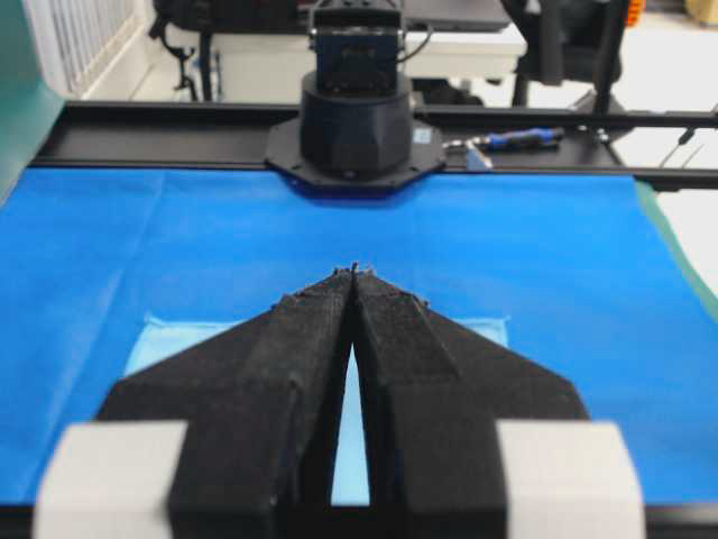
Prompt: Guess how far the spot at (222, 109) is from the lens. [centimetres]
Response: That's 93 centimeters.

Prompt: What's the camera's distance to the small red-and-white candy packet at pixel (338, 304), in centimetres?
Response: There isn't a small red-and-white candy packet in this view.

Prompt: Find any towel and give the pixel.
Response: (169, 338)

